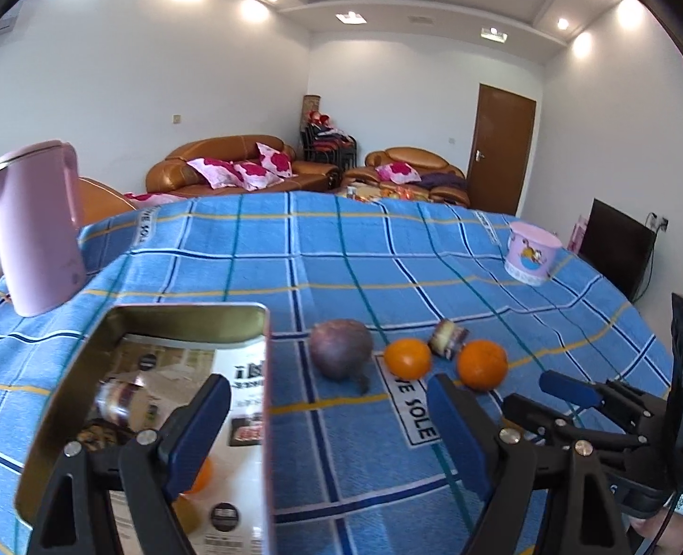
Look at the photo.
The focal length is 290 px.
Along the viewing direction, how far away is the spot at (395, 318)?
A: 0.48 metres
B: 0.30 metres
B
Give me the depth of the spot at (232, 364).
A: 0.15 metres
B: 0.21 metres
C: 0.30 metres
B
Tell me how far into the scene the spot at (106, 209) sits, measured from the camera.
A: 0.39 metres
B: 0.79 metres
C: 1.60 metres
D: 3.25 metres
B
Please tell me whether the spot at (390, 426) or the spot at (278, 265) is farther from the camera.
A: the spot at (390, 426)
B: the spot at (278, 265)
B
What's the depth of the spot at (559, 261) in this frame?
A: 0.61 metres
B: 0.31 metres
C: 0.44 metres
C
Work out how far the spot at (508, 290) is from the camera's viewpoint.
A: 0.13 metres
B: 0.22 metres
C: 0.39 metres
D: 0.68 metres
C
